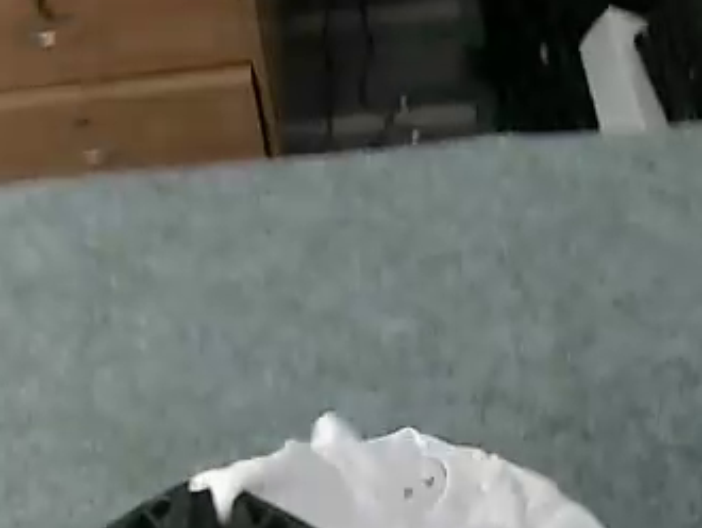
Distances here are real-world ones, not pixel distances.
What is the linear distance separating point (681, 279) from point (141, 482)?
246 millimetres

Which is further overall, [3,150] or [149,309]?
[3,150]

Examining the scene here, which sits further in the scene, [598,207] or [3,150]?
[3,150]

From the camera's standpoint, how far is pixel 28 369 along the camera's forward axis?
1.491 feet

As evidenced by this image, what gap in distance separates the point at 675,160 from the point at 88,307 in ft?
0.92

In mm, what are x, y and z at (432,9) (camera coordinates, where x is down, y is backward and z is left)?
(-409, -1625, -130)

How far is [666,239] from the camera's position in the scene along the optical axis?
16.93 inches

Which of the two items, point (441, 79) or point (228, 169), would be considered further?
point (441, 79)

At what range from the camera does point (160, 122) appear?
136.2 cm

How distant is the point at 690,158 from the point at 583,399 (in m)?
0.12

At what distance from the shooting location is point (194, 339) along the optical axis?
17.59 inches

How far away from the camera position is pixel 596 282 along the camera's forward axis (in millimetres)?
426

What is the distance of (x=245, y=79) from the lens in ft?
4.35

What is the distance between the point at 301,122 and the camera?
1543 mm

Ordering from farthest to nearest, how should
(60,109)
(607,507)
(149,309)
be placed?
(60,109) > (149,309) > (607,507)

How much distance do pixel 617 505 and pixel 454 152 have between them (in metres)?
0.18

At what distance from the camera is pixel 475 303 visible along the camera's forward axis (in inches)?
16.94

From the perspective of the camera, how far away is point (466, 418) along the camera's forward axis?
0.40 m

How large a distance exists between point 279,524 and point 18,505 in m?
0.34

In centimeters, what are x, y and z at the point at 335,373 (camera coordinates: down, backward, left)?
(4.8, -42.5, 0.7)

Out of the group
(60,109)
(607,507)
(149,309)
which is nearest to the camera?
(607,507)

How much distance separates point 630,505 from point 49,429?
0.836 ft

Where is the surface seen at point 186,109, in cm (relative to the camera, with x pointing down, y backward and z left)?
(-21.4, -135.1, 22.9)
